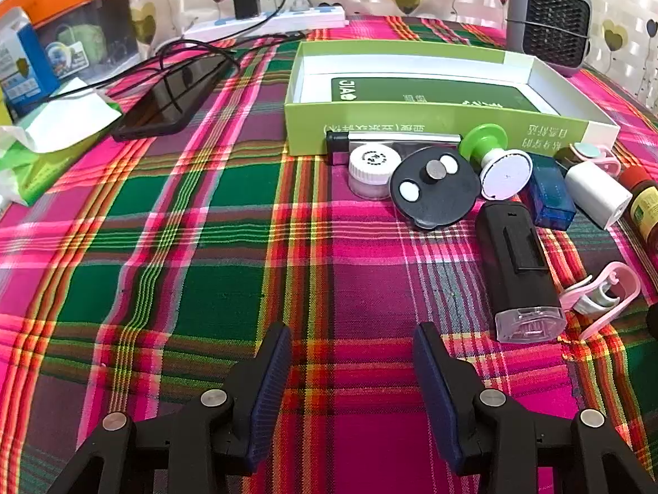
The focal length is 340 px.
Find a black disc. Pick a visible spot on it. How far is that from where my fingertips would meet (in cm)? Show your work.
Where the fingertips would meet: at (349, 333), depth: about 13.1 cm
Black disc: at (442, 195), depth: about 16.2 cm
Forward = object depth - fingertip depth = 16.2 - 13.1 = 3.1 cm
Right of the fingertips: about 4.5 cm
Down from the fingertips: about -5.8 cm
Total distance = sqrt(forward^2 + right^2 + down^2) = sqrt(3.1^2 + 4.5^2 + (-5.8)^2) = 8.0 cm
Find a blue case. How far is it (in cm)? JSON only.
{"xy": [548, 198], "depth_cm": 16.1}
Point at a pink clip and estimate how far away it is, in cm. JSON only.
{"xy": [619, 283], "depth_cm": 12.6}
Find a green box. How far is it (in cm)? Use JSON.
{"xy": [563, 117], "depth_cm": 18.3}
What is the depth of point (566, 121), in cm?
18.4
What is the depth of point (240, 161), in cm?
20.3
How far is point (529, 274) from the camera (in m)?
0.122
